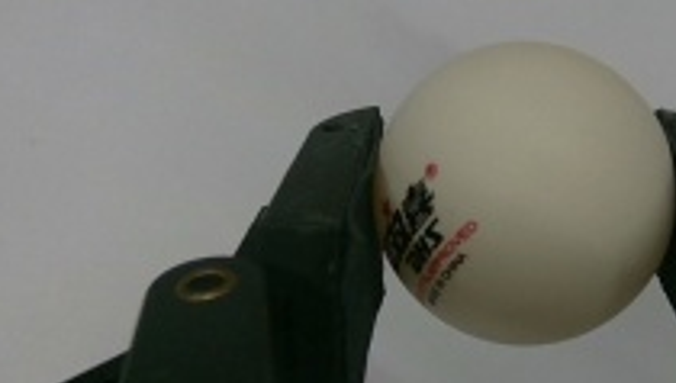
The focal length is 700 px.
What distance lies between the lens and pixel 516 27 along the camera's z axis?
0.714 ft

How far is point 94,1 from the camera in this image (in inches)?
9.08

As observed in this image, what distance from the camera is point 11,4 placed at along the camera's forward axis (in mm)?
232

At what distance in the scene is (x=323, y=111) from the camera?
8.37 inches

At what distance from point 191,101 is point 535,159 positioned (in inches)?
6.18

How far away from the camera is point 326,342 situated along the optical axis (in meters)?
0.075

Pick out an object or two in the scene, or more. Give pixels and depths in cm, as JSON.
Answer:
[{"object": "small white plastic ball", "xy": [526, 188], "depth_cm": 7.5}]

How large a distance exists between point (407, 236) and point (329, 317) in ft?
0.050

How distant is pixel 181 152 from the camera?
211mm

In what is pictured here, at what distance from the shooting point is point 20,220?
207 millimetres

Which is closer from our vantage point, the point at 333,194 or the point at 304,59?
the point at 333,194

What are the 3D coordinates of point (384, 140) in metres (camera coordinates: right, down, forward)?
(0.006, -0.007, 0.092)

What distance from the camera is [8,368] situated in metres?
0.194

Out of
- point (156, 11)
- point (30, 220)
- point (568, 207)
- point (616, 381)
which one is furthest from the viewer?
point (156, 11)

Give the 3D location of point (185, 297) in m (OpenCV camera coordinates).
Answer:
(-0.014, 0.010, 0.070)

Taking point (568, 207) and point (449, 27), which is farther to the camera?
point (449, 27)

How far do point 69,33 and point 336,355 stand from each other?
0.604ft
